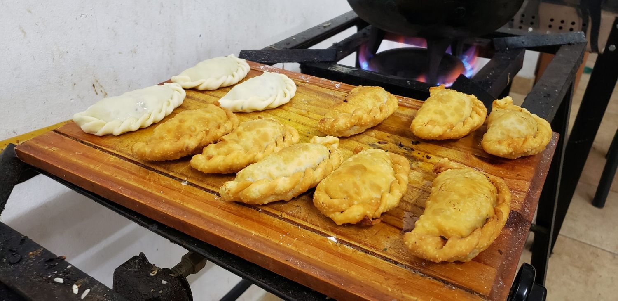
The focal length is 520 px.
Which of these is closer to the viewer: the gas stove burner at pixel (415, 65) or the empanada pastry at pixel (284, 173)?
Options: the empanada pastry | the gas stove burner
the empanada pastry

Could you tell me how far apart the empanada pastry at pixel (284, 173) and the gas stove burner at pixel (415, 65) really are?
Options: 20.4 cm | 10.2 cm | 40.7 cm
40.7 cm

